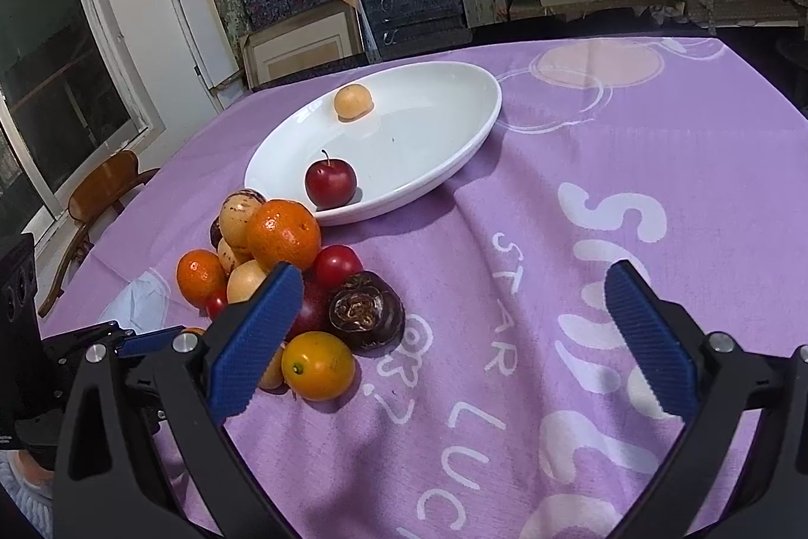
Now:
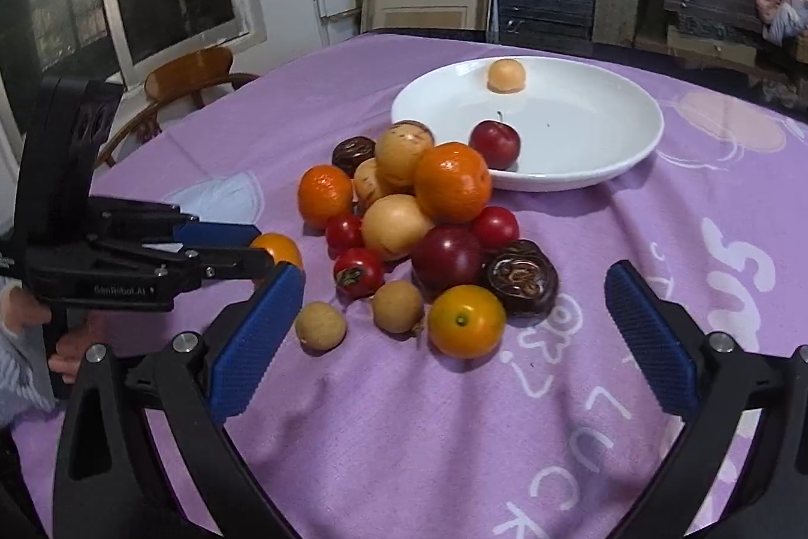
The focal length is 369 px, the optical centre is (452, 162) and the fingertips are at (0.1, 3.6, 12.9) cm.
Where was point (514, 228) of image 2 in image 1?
[353, 261]
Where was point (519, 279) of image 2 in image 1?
[356, 314]
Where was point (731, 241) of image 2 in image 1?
[602, 199]
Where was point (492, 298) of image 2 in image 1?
[329, 340]
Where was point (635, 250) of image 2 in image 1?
[480, 248]
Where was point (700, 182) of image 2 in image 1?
[560, 144]
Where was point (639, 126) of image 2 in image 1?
[478, 109]
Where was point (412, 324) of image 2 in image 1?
[282, 377]
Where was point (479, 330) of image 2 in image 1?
[318, 373]
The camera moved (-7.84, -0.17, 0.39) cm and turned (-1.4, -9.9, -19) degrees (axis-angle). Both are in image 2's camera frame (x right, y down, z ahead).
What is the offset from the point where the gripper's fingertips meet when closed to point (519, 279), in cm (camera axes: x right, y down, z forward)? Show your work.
Same point in image 1: (356, 314)
Lens distortion: too large to triangulate
Depth by eye ≈ 18.8 cm
Right of the camera ≈ 3.6 cm
Down from the camera ≈ 6.3 cm
Offset = (right, down, depth) - fingertips = (3.6, 6.3, 18.8) - (0.1, 3.6, 12.9) = (3.5, 2.7, 5.9) cm
Between the fingers? no
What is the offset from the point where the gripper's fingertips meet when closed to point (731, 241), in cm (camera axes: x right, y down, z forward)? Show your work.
Same point in image 1: (602, 199)
Lens distortion: too large to triangulate
Depth by eye ≈ 20.8 cm
Right of the camera ≈ 20.4 cm
Down from the camera ≈ 5.8 cm
Offset = (right, down, depth) - fingertips = (20.4, 5.8, 20.8) - (0.1, 3.6, 12.9) = (20.3, 2.2, 7.9) cm
Between the fingers? no
